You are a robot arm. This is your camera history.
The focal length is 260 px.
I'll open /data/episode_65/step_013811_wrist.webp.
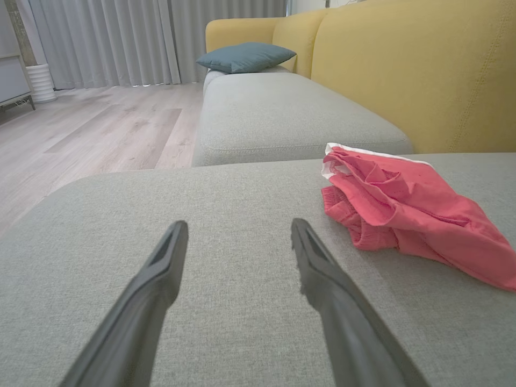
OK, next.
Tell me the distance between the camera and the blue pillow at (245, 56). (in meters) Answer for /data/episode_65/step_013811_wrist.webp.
1.59
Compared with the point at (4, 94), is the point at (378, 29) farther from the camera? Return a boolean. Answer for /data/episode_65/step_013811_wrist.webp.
False
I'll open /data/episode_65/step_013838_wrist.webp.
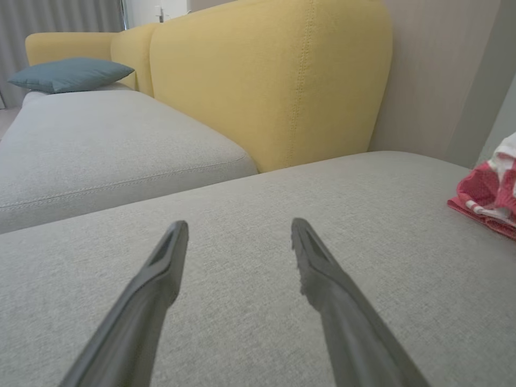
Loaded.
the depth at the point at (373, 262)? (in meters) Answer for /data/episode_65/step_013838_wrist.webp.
0.23
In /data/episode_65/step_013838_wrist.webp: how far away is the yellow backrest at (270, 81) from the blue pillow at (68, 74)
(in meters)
1.22
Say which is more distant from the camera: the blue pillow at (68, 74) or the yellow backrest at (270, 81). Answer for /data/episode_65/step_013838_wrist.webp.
blue pillow
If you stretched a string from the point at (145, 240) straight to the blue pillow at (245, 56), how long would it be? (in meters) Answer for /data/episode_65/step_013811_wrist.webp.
1.57
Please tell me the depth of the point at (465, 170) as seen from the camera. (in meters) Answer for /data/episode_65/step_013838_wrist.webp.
0.50
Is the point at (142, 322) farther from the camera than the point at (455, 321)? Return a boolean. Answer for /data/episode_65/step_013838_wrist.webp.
False
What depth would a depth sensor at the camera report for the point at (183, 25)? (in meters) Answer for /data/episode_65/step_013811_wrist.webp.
3.20
